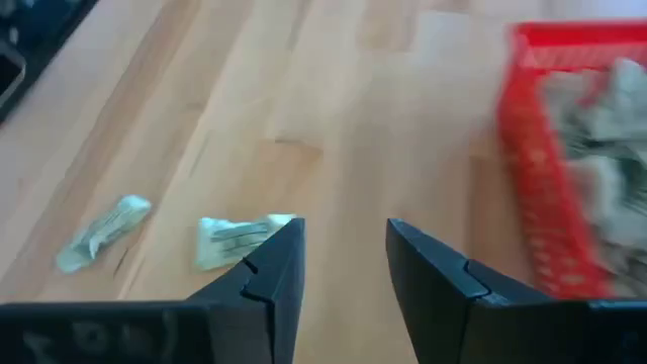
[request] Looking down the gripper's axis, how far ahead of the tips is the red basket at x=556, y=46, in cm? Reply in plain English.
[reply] Counting only the direction the gripper points, the red basket at x=556, y=46 is ahead of the jaw tips by 9.2 centimeters.
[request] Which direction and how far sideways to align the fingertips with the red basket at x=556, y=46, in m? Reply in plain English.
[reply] The TCP must translate sideways to align with the red basket at x=556, y=46, by 0.114 meters to the right.
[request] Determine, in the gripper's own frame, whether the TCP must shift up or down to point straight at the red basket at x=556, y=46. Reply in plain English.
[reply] To aim directly at the red basket at x=556, y=46, the end effector must shift, in its own frame, up.
